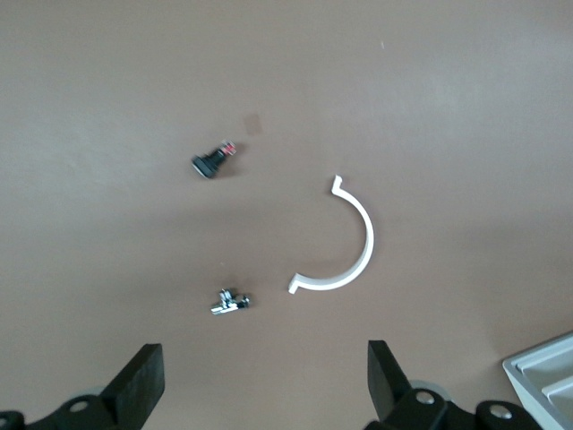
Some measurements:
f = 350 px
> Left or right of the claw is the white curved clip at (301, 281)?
Should be right.
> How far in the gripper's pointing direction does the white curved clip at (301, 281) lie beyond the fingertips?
That'd be 0.375 metres.
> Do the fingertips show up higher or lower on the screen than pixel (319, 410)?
The fingertips are higher in the 2D image.
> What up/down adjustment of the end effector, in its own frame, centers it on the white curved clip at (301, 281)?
Go 0.069 metres down.
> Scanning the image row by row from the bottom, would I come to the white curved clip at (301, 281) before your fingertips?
No.
